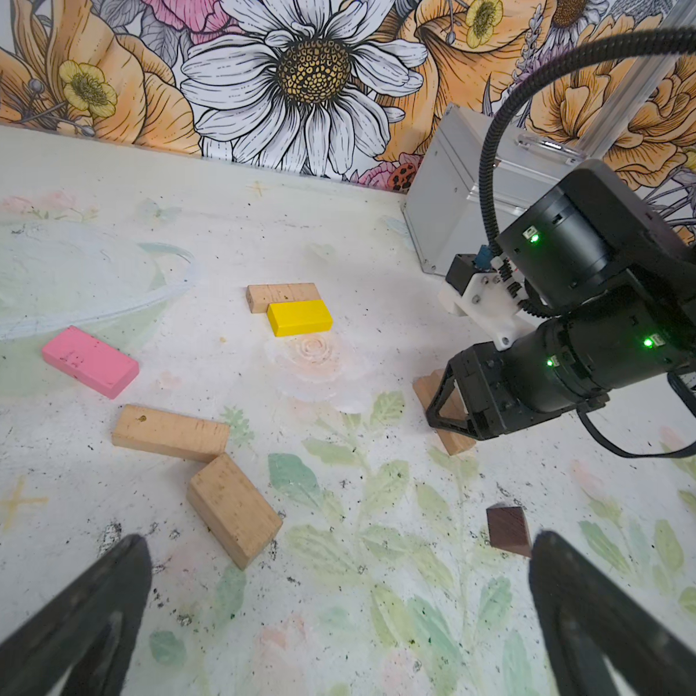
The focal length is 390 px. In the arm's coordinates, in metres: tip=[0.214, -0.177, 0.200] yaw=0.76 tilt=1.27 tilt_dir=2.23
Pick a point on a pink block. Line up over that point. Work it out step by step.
Pink block: pixel (91, 361)
Where the gripper would land: (230, 674)
Offset right in the image ≈ -0.138 m
Offset up in the image ≈ 0.167 m
Image right, in the arm's axes = (cos(yaw), sin(yaw)) = (cos(0.76), sin(0.76)) = (0.725, 0.689)
Image up, in the arm's axes = (-sin(yaw), cos(yaw)) = (-0.689, 0.725)
Move = offset right × image right + offset up × image up = -0.138 × (0.725, 0.689) + 0.167 × (-0.689, 0.725) = (-0.215, 0.026) m
Goal = tip + move = (0.214, -0.177) + (-0.215, 0.026) = (-0.001, -0.151) m
Distance to move = √((-0.215)² + 0.026²) = 0.217 m
Lined up before the move (within 0.02 m)? 0.217 ≥ 0.02, so no
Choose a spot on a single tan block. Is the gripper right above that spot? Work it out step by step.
Single tan block: pixel (282, 294)
Where the gripper would land: (230, 674)
Offset right in the image ≈ -0.004 m
Offset up in the image ≈ 0.286 m
Image right, in the arm's axes = (cos(yaw), sin(yaw)) = (cos(0.76), sin(0.76)) = (0.725, 0.689)
Image up, in the arm's axes = (-sin(yaw), cos(yaw)) = (-0.689, 0.725)
Move = offset right × image right + offset up × image up = -0.004 × (0.725, 0.689) + 0.286 × (-0.689, 0.725) = (-0.200, 0.205) m
Goal = tip + move = (0.214, -0.177) + (-0.200, 0.205) = (0.014, 0.028) m
Distance to move = √((-0.200)² + 0.205²) = 0.286 m
Lined up (within 0.02 m)? 0.286 ≥ 0.02, so no
